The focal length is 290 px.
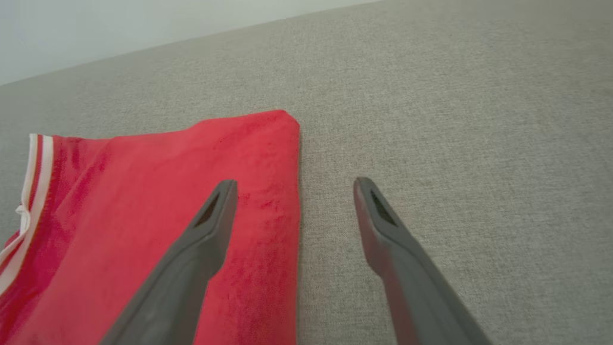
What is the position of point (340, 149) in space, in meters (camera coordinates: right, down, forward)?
(0.025, -0.017, 0.213)

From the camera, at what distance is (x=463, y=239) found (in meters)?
0.163

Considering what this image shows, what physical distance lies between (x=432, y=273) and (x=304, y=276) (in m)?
0.110

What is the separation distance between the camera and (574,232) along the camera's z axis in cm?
15.4

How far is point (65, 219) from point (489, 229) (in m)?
0.271

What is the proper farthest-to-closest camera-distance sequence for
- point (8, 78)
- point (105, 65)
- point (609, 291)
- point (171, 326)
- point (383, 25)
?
point (8, 78) > point (105, 65) > point (383, 25) > point (609, 291) > point (171, 326)

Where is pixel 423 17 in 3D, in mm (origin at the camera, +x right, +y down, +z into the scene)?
(122, -161, 307)

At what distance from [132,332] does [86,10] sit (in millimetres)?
689

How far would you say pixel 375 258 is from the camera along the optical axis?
8.7 cm

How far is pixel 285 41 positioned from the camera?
33.0 cm

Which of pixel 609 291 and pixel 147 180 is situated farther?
pixel 147 180

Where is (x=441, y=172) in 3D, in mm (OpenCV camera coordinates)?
(87, 0, 188)

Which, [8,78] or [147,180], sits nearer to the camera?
[147,180]

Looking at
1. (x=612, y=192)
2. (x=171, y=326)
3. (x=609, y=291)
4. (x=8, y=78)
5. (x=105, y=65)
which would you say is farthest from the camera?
(x=8, y=78)

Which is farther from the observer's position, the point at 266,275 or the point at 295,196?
the point at 295,196

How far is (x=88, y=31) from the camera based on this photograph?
56.3cm

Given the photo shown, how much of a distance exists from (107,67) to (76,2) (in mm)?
266

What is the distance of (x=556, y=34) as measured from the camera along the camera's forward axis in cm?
25.8

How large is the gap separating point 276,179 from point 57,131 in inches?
10.76

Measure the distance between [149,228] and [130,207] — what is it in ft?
0.080

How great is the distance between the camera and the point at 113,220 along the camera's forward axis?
18.7 centimetres

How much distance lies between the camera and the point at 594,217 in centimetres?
15.6

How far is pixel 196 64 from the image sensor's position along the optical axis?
336 millimetres
